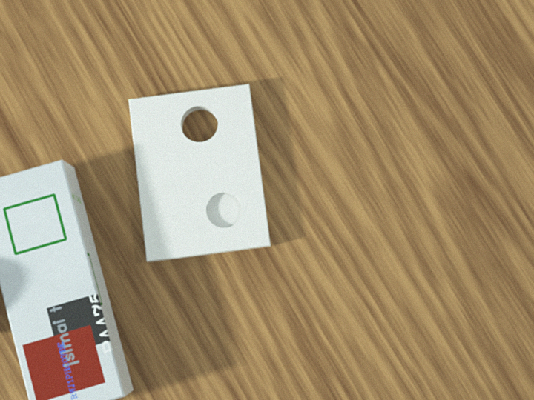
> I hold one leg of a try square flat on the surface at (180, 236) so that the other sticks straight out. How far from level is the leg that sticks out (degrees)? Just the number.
90
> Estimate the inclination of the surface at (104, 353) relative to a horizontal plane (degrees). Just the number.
0
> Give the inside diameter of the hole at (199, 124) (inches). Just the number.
0.8
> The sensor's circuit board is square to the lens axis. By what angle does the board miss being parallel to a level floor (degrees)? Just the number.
7
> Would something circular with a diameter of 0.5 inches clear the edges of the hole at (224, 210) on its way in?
yes
